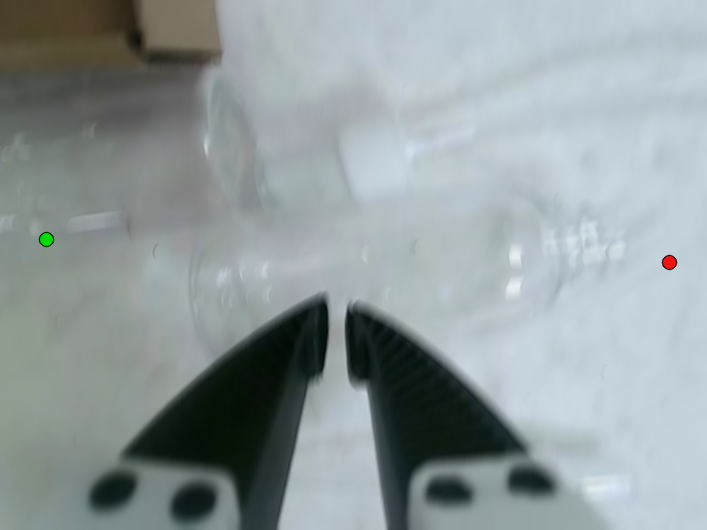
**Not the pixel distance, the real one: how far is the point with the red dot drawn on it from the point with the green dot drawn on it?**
19.3 cm

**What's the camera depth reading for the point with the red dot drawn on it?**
15.5 cm

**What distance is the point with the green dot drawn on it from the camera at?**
15.4 cm

